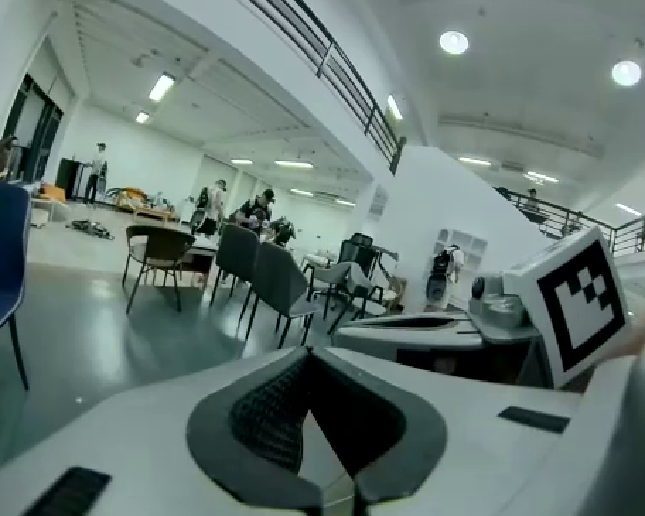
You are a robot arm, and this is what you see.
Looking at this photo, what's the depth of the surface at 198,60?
1.80 meters.
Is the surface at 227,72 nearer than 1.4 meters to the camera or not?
No.
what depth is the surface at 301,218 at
7.54 meters.
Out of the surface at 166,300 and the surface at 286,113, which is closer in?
The surface at 166,300.
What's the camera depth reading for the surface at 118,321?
1.11 meters.
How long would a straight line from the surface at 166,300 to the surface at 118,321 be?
0.54 meters.
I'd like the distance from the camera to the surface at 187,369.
1.08 meters.
